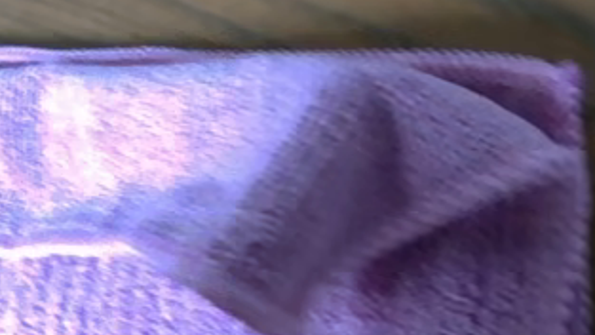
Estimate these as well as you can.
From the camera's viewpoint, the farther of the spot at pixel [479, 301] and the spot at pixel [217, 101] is the spot at pixel [217, 101].
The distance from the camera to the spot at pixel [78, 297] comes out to 0.157 meters.
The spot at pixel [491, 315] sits 0.106 meters from the camera.
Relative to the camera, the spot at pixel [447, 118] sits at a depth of 0.107 meters.
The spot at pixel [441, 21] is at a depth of 0.123 meters.
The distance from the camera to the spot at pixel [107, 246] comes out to 0.147 meters.
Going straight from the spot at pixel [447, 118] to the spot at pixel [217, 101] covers 0.051 meters.
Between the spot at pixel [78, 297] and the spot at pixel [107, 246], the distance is 0.020 meters.
